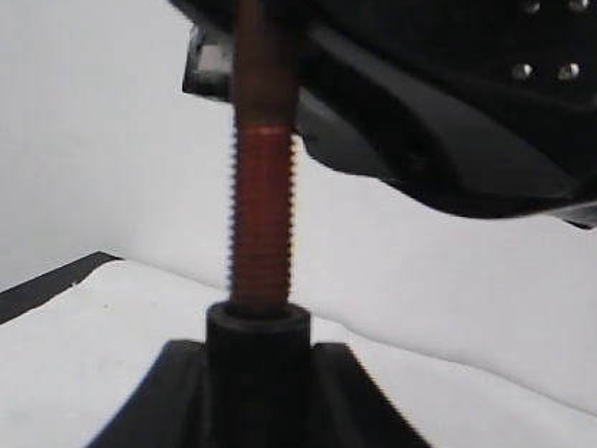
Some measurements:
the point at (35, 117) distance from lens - 85.2 centimetres
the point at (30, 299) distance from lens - 72.3 centimetres
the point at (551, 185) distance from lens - 13.0 centimetres
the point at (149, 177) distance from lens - 82.0 centimetres
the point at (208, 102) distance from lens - 75.8 centimetres
